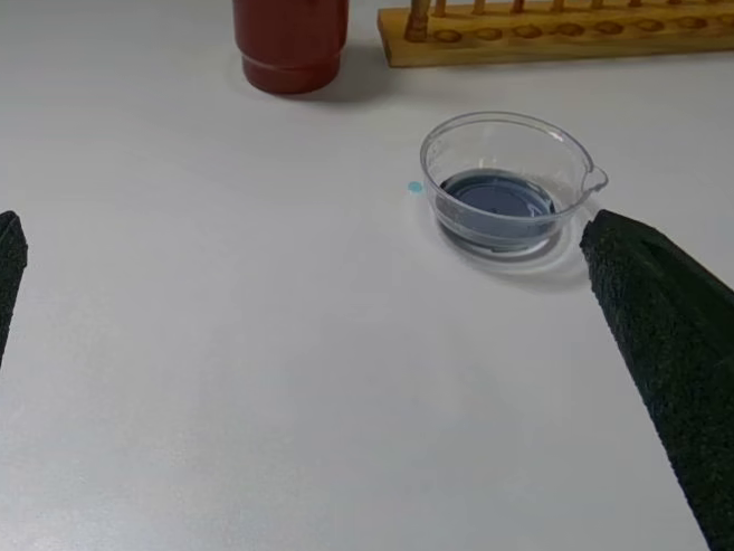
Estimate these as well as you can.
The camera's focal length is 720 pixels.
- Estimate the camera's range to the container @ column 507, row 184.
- 43.7 centimeters.
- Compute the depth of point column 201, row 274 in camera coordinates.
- 37.8 centimeters.
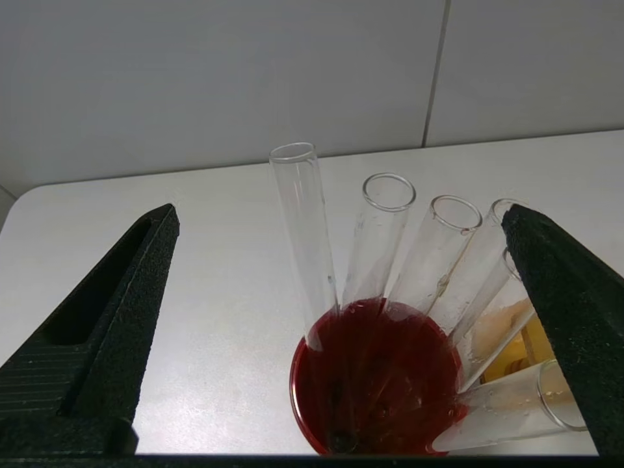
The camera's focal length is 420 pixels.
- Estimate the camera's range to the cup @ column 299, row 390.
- 20.5 centimeters.
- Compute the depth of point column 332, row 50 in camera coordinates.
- 29.8 centimeters.
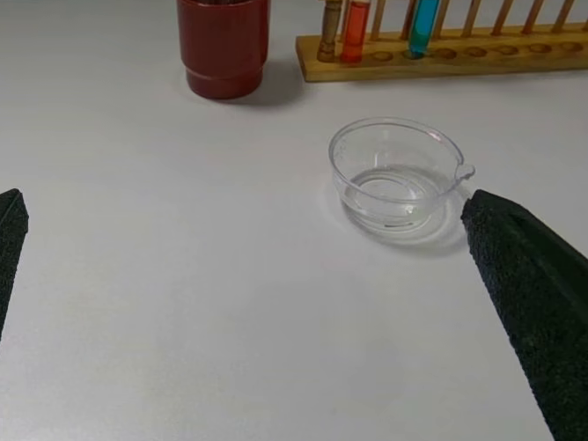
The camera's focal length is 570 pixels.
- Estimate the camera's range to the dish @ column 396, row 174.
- 44.3 centimeters.
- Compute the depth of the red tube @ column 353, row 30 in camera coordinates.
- 52.1 centimeters.
